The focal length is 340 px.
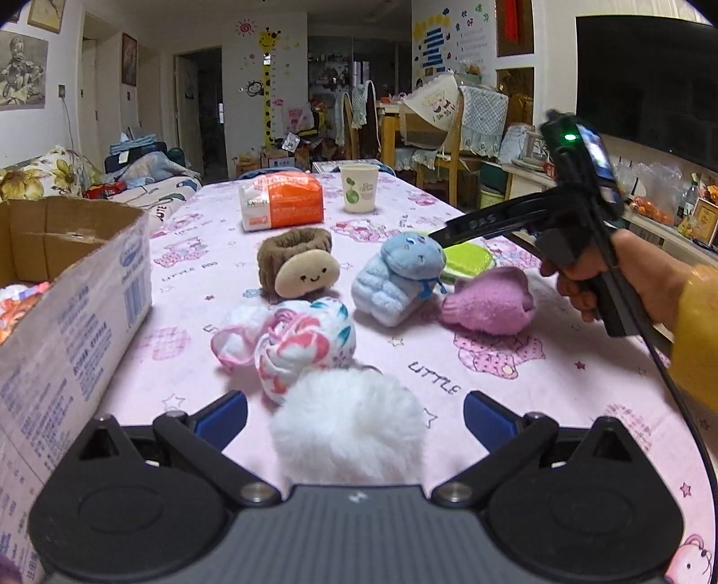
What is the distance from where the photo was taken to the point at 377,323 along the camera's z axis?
255 millimetres

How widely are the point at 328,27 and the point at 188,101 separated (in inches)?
76.45

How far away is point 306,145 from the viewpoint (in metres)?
3.334

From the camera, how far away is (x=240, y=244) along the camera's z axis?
404 millimetres

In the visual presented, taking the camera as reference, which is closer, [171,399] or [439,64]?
[171,399]

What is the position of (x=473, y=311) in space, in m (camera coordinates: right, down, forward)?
(0.084, -0.003, 0.232)

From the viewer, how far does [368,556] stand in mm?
44

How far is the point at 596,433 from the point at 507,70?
2.277 m

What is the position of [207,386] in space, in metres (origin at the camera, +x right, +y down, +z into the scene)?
(-0.093, 0.044, 0.193)

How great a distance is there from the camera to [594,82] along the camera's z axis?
3.152 feet

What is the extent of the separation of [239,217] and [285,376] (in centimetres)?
42.3

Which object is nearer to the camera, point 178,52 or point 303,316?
point 303,316

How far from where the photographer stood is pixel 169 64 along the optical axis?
2419mm

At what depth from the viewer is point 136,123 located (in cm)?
213.0

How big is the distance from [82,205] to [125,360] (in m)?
0.151

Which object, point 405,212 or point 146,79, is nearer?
point 405,212

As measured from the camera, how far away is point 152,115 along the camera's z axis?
8.077ft
